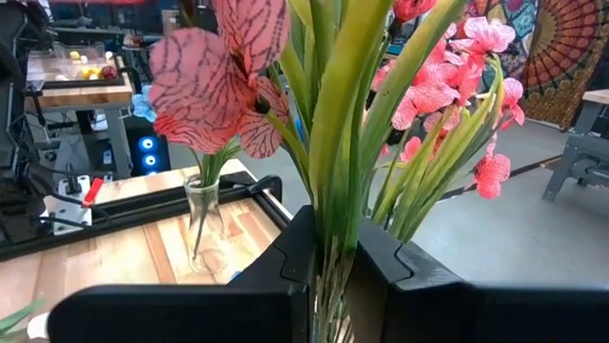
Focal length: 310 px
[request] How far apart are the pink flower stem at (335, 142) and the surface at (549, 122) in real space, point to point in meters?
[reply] about 5.37 m
